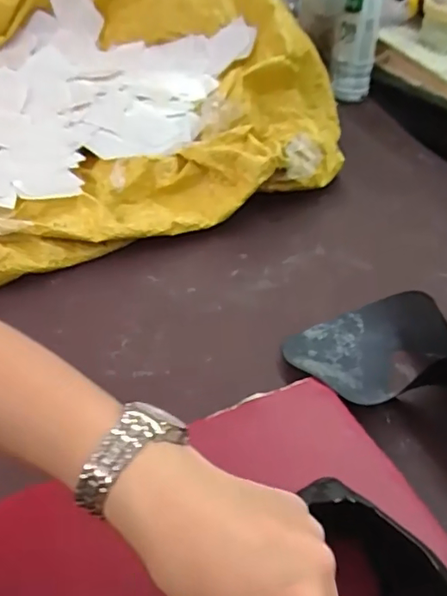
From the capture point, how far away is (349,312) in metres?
0.53

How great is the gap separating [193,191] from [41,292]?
0.20 metres

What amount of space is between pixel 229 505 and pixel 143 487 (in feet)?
0.13

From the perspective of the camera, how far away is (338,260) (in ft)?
1.96

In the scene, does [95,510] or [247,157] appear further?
[247,157]

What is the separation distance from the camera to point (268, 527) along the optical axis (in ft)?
0.76

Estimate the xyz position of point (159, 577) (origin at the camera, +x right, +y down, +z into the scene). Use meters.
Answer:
(-0.028, 0.122, 0.226)

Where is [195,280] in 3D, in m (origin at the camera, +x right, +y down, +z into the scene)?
(-0.028, -0.016, 0.560)

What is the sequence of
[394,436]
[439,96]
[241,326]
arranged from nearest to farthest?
[394,436], [241,326], [439,96]

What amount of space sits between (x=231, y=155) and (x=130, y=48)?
0.34 m

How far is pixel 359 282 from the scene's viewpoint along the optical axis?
57.0 centimetres

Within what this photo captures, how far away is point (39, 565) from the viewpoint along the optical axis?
0.33m

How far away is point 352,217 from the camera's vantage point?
2.239ft

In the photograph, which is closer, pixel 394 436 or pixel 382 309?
pixel 394 436

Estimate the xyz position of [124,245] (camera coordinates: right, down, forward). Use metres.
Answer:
(-0.103, -0.053, 0.585)

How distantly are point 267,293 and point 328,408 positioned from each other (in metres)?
0.16

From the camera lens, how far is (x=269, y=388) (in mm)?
448

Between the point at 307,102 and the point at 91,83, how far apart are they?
0.27 m

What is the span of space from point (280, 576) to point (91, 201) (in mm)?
457

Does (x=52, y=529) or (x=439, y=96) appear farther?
(x=439, y=96)

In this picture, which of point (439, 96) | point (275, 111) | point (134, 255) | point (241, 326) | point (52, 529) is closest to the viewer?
point (52, 529)

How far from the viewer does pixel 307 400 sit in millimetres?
432

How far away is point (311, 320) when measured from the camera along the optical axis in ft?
1.71
